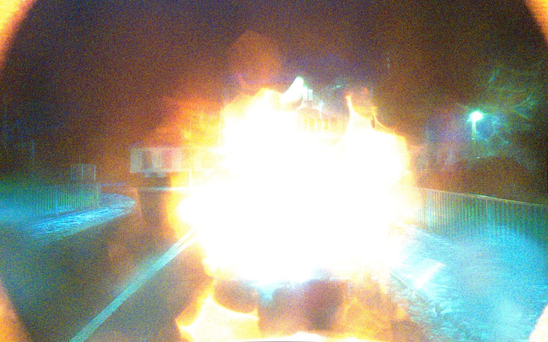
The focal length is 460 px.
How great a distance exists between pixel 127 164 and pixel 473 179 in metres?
52.6

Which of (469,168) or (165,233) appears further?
(469,168)

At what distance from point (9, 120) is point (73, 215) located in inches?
865

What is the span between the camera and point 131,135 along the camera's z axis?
66.1 metres

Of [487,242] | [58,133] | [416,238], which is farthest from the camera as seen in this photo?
[58,133]

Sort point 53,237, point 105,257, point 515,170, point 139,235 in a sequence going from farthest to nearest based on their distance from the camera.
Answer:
point 515,170 → point 139,235 → point 53,237 → point 105,257

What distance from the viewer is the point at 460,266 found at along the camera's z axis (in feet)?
22.3

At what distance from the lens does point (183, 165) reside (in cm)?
5016

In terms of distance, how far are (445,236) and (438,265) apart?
2858 millimetres

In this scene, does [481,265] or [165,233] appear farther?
[165,233]

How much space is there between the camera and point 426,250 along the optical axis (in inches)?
316

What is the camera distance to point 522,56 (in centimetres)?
1356

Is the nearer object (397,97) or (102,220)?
(397,97)

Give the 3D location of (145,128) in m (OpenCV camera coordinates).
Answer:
(-19.23, -5.51, 66.84)

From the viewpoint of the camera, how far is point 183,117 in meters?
72.0

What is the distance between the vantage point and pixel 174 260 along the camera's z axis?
775 cm

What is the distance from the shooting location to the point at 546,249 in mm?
5933

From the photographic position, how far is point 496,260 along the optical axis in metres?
7.08

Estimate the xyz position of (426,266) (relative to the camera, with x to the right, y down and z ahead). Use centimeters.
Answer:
(220, 139, 684)

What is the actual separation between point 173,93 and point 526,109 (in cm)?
6296

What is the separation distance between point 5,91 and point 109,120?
1826 inches

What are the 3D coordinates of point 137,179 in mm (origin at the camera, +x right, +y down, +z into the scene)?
(-15187, 1135, 49499)

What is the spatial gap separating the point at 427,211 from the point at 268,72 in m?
43.7
